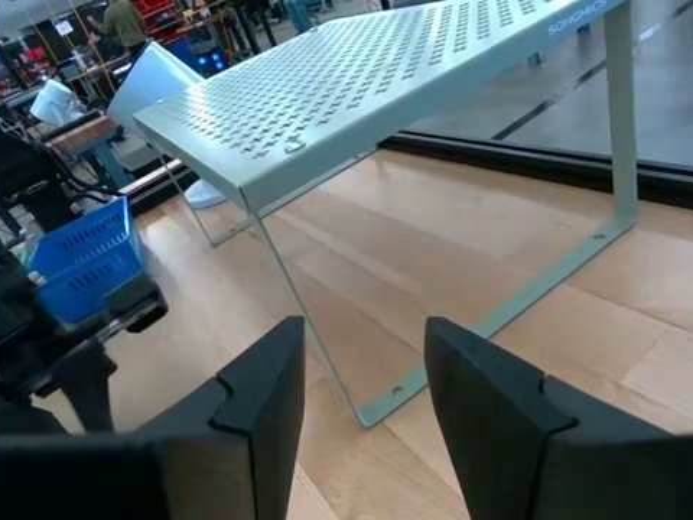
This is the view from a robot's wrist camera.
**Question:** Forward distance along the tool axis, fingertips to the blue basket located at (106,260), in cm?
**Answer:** approximately 33.0 centimetres

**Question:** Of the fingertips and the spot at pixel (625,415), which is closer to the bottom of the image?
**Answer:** the spot at pixel (625,415)

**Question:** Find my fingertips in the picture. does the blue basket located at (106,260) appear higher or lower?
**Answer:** higher

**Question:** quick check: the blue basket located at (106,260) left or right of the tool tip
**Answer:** left

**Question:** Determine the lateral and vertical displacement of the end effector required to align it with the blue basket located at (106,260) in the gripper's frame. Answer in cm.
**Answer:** 22.8 centimetres left, 10.8 centimetres down

